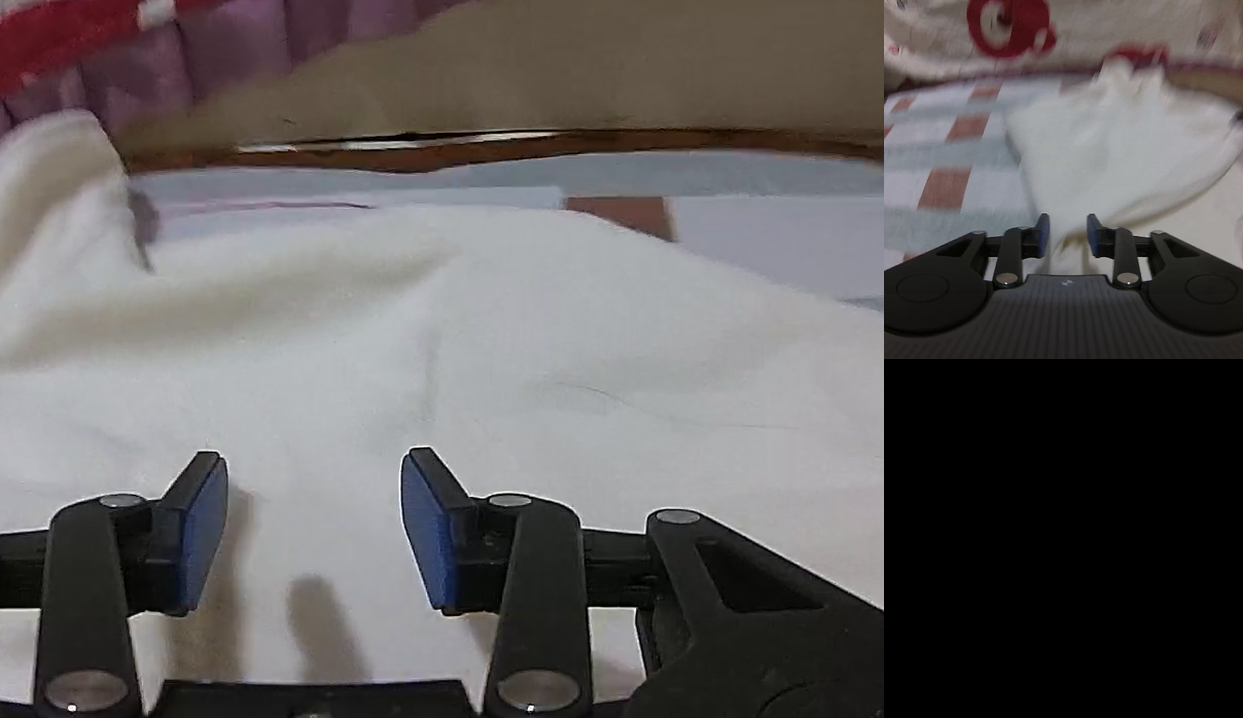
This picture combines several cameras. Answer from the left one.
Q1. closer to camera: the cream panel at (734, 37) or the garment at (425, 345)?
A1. Should be the garment.

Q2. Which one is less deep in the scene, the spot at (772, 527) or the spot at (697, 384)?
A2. The spot at (772, 527) is closest.

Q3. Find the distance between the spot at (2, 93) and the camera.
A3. About 31.7 centimeters.

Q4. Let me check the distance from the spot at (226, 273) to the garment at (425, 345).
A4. The distance is about 6.9 centimeters.

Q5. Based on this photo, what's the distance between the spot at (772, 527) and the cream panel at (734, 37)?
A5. roughly 20.1 centimeters

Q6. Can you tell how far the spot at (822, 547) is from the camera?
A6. I'd estimate 18.4 centimeters.

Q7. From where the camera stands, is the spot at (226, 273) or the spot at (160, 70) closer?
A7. The spot at (226, 273) is closer.

